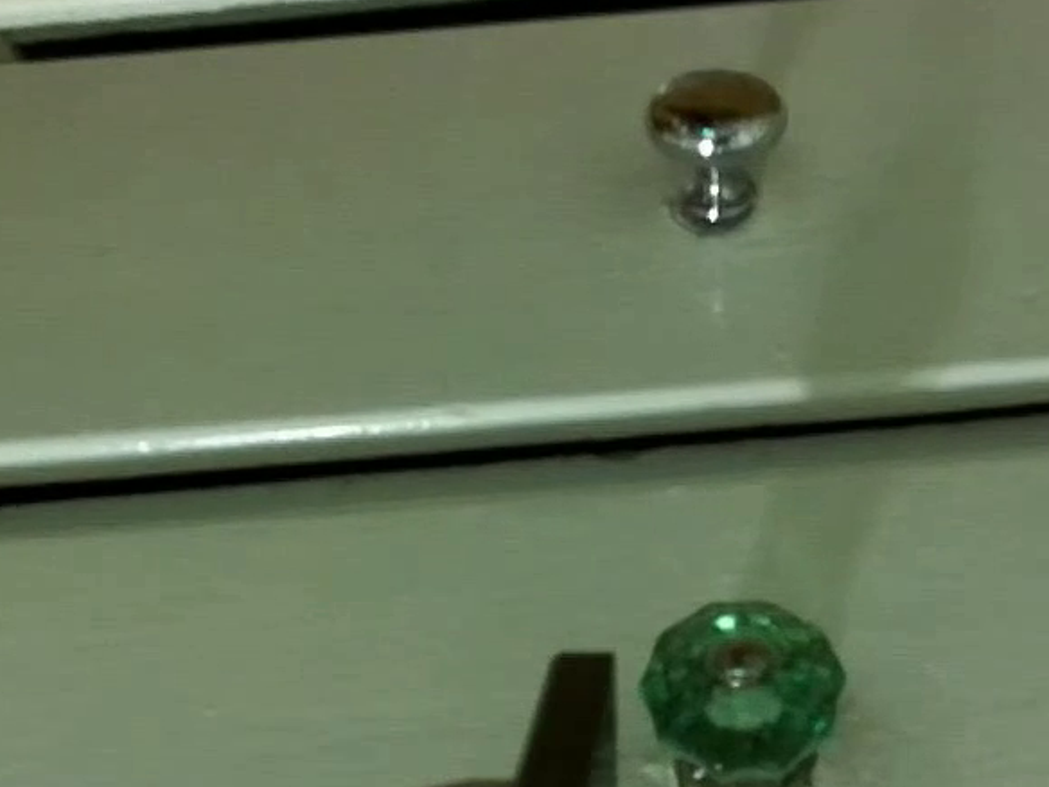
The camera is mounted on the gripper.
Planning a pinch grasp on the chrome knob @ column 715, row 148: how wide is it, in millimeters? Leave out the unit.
25
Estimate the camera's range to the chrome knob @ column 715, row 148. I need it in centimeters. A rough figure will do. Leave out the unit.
28
